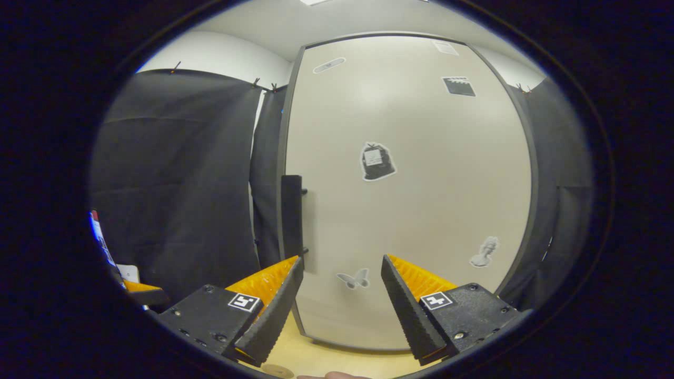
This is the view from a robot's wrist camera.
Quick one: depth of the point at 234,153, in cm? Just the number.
55.1
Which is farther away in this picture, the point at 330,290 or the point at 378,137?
point at 330,290
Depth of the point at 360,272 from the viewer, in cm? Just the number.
20.1
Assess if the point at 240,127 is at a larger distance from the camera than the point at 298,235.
Yes.
